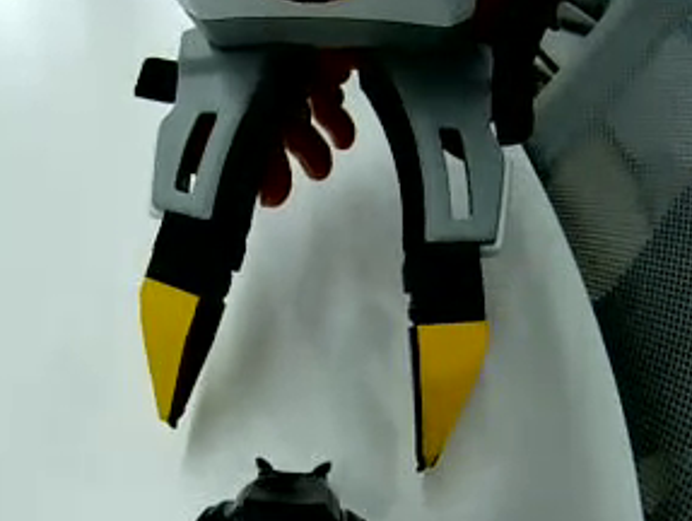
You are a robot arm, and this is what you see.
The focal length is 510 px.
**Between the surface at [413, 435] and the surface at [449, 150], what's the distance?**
Straight line: 4.1 inches.

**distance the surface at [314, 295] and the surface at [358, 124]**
Straight line: 6.1 inches.

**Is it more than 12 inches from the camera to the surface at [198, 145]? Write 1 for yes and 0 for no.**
0

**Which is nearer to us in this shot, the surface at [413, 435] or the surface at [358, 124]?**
The surface at [413, 435], it seems.

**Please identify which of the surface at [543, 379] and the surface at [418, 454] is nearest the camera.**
Going with the surface at [418, 454].

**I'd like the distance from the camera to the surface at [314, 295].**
It's about 9.0 inches away.

